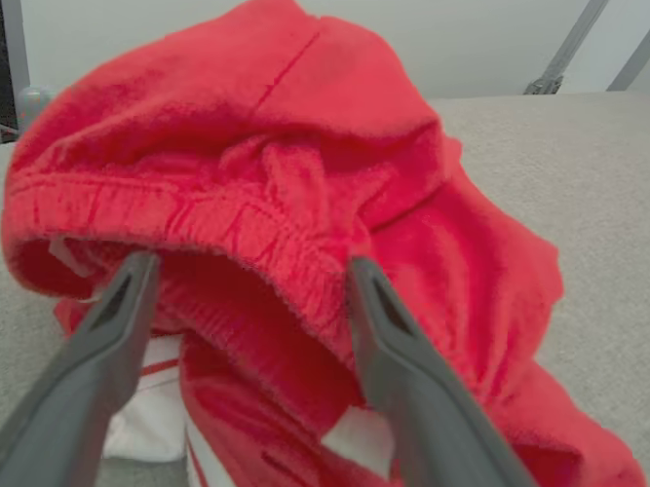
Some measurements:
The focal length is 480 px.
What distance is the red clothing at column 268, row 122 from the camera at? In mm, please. approximately 108 millimeters
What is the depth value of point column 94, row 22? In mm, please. approximately 502 millimeters
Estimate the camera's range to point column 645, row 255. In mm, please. approximately 350 millimeters
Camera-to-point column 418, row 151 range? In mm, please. approximately 135 millimeters
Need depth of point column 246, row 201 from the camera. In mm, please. approximately 105 millimeters
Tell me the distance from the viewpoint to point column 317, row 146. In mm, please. approximately 116 millimeters
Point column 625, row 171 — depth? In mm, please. approximately 454 millimeters
